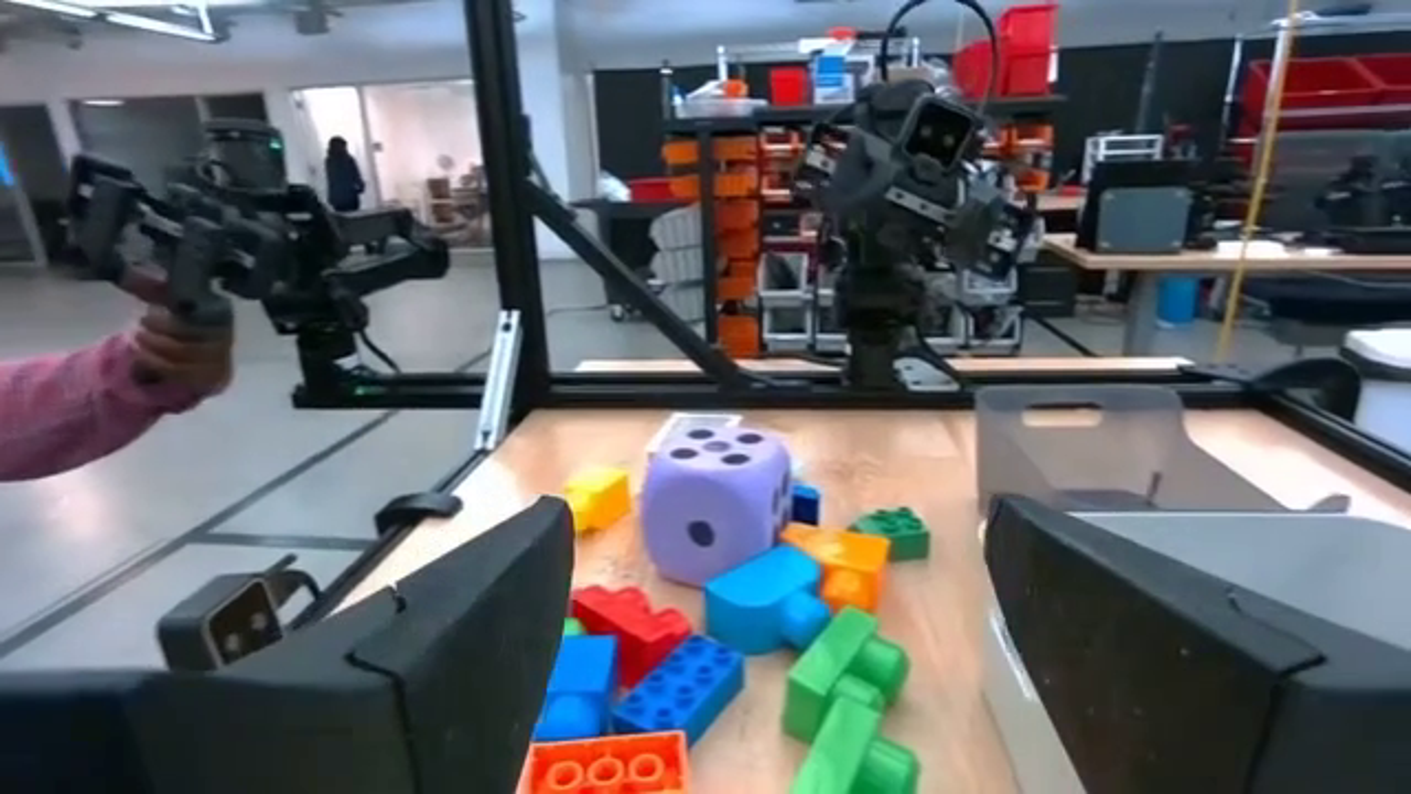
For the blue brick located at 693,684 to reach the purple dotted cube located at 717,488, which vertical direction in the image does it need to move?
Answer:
up
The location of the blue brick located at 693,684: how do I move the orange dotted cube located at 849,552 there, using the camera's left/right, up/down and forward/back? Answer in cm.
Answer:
left: 8.8 centimetres / down: 4.4 centimetres / back: 8.2 centimetres
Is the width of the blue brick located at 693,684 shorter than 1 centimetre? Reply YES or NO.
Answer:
NO
